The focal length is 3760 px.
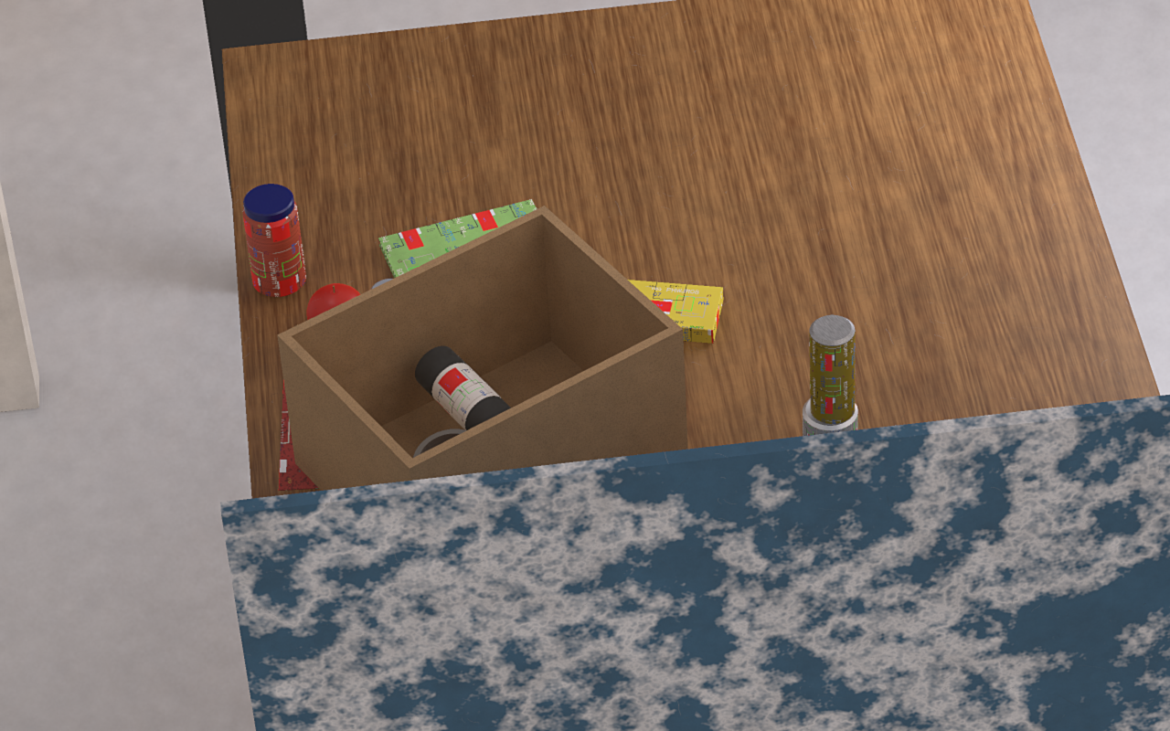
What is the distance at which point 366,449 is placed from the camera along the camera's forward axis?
4.54 m

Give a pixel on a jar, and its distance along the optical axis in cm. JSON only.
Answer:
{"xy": [273, 240], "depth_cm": 495.3}

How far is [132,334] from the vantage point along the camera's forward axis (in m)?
6.37

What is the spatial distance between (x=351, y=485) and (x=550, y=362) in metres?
0.38

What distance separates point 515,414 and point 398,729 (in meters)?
0.41

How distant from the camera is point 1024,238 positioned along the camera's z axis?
5040 mm

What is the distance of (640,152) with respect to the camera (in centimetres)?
521.6

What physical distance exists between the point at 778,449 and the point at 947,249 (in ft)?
3.04

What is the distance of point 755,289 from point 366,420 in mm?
702

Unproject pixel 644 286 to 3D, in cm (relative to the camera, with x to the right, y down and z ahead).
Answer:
(7.9, -10.4, 497.0)

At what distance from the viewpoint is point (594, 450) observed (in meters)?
4.63

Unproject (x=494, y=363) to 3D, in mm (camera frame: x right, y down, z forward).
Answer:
(-117, -3, 4887)

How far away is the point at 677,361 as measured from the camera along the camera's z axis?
4.64 metres

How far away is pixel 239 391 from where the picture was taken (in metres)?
6.25

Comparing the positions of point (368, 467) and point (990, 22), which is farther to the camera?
point (990, 22)

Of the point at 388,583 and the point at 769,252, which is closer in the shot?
the point at 388,583

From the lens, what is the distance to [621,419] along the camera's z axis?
463.4cm

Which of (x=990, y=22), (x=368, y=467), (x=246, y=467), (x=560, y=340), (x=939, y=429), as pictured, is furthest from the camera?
(x=246, y=467)
